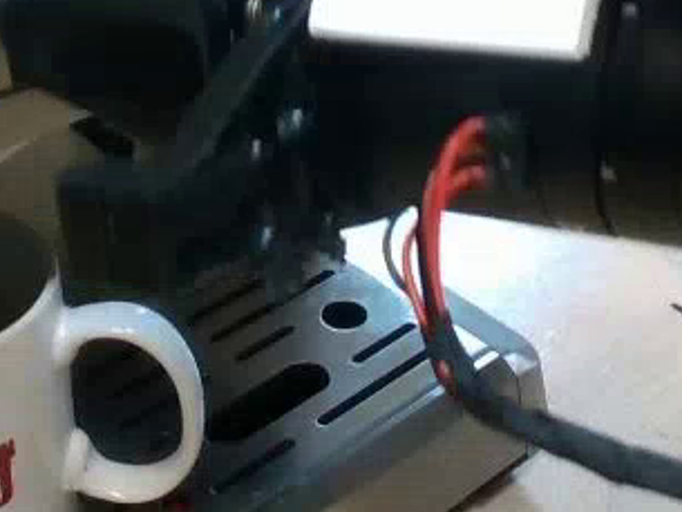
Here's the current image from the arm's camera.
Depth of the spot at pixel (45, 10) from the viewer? 28.1cm
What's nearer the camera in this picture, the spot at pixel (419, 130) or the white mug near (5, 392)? The spot at pixel (419, 130)
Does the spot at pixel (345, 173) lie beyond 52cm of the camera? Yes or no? No
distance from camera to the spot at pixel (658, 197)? 23.2cm
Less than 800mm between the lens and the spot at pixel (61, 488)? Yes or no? Yes
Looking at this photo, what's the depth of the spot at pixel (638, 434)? 57.5cm
